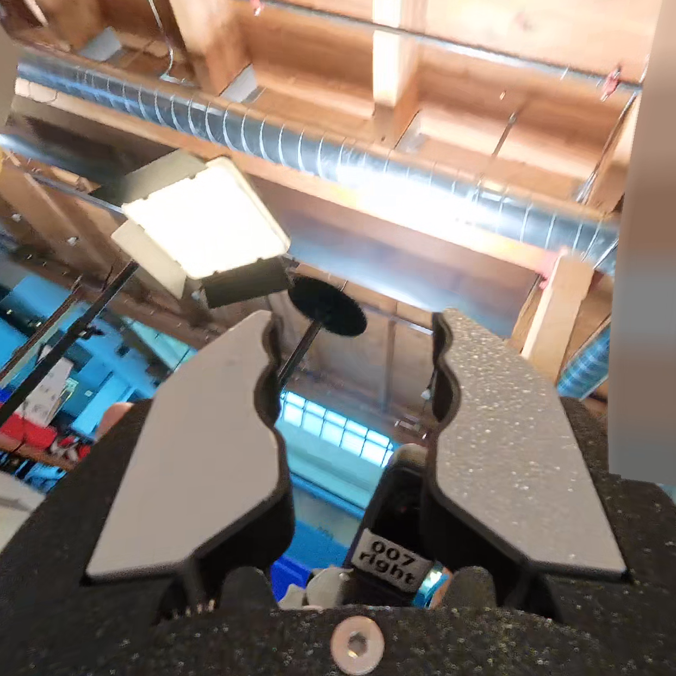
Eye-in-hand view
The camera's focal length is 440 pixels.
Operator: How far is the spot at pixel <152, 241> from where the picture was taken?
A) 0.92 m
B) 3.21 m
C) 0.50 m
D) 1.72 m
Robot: A)
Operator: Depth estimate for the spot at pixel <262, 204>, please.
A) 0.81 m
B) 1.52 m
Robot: A)
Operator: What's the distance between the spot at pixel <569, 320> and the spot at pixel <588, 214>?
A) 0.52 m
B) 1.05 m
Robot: A)
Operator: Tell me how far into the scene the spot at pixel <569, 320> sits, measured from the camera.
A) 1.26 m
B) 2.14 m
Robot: B)
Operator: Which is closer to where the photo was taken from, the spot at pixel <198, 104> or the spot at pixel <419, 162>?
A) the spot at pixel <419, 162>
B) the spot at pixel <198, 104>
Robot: A)
